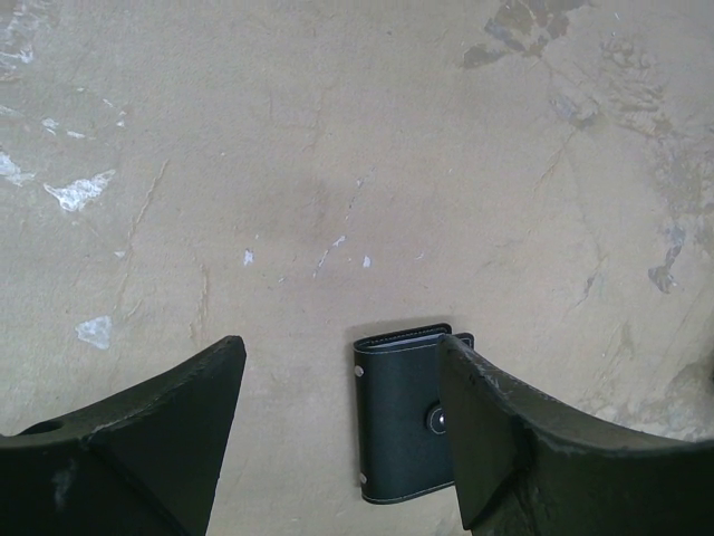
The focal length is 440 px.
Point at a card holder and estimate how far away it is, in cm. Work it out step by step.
Position in the image: (405, 457)
Edge pixels: (402, 331), (411, 497)
Size in pixels = √((411 − 402)² + (497 − 331)²) = 166 px
Real size ≈ 10.9 cm
Depth = focal length × real size ÷ size in pixels = 440 × 10.9 ÷ 166 = 28.9 cm
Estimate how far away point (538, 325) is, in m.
0.32
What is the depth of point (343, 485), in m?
0.28
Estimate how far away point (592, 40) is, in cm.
31.0
